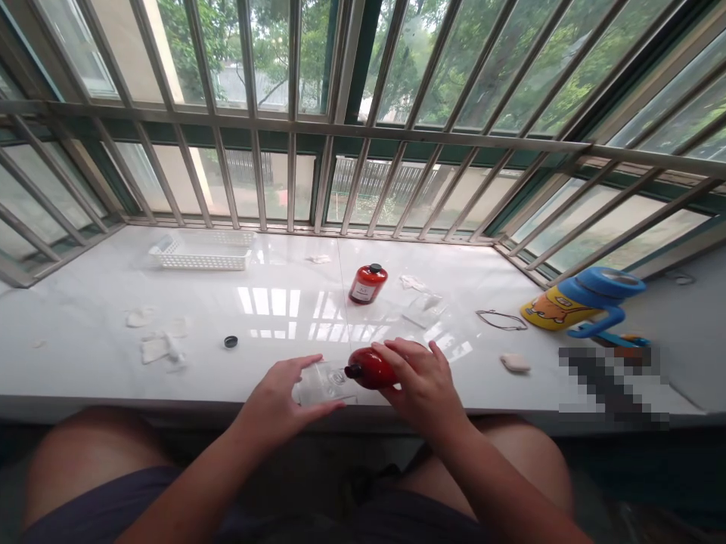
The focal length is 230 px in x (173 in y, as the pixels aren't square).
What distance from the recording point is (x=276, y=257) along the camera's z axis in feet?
2.96

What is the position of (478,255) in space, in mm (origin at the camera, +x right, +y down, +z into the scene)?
(419, -83, 989)

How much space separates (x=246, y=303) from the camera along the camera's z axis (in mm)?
1180

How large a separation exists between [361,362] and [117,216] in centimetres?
100.5

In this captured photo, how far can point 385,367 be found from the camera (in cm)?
34.5

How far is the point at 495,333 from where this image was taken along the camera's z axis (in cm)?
118.7

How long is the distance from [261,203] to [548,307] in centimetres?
85.9

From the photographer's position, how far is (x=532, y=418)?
0.64 m

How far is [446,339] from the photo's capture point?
134.8cm

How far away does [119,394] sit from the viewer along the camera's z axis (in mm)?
331

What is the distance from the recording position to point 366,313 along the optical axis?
603 mm

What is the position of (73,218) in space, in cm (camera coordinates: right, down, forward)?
(-182.8, -45.4, 113.0)

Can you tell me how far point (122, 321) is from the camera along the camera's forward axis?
16.23 inches

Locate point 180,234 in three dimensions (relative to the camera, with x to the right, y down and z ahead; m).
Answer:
(-0.570, -0.157, 0.632)
